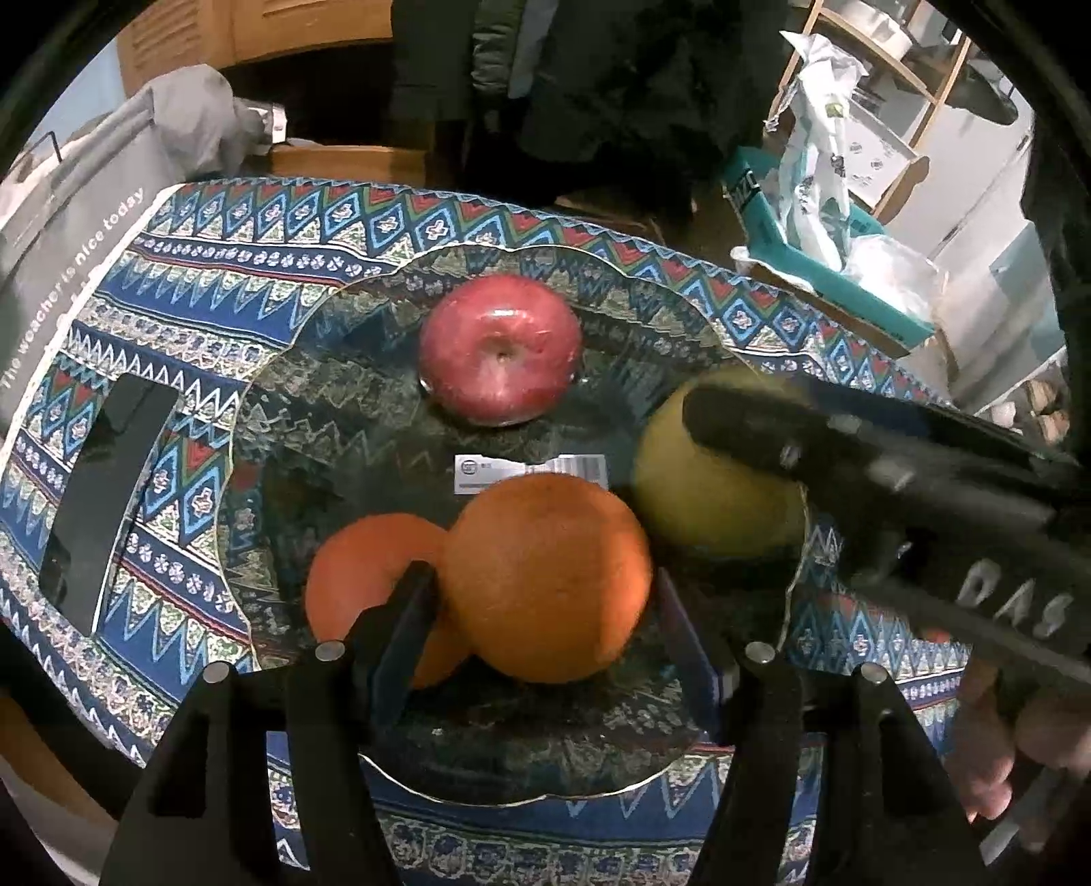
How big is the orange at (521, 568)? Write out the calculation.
True span ~ 5.2 cm
Edge pixels: (447, 544), (642, 609)
Span in pixels = sqrt((642 - 447)**2 + (609 - 544)**2) = 206 px
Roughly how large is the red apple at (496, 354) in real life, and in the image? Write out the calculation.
True span ~ 6.7 cm
Edge pixels: (477, 424), (519, 277)
Span in pixels = sqrt((519 - 477)**2 + (424 - 277)**2) = 153 px
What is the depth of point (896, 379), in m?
0.272
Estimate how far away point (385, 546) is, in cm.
12.8
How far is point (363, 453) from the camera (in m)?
0.191
